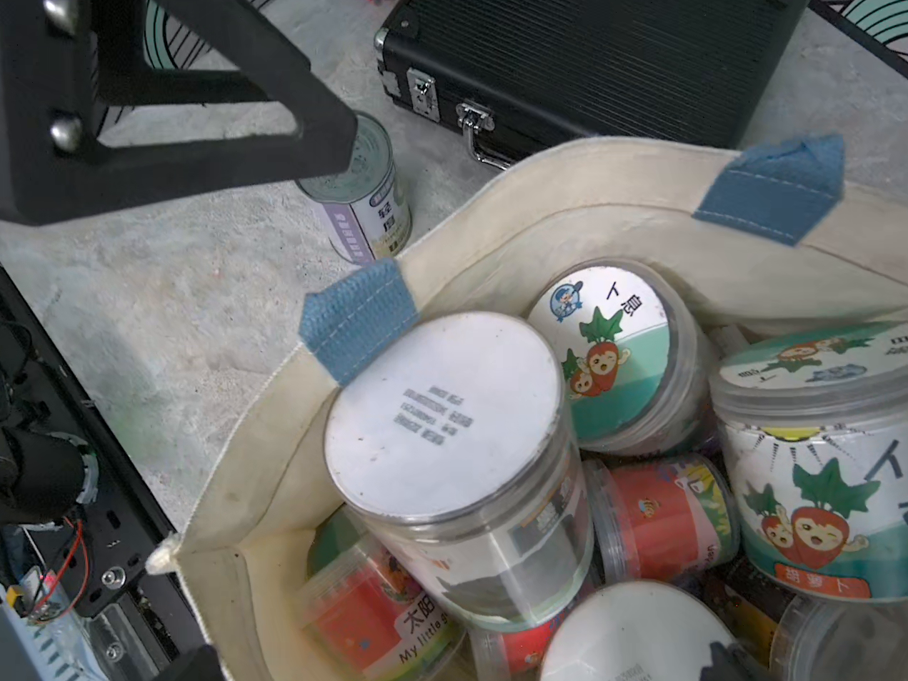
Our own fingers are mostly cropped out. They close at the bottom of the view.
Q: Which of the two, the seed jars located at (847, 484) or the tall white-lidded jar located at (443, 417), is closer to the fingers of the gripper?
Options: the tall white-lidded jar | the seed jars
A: the tall white-lidded jar
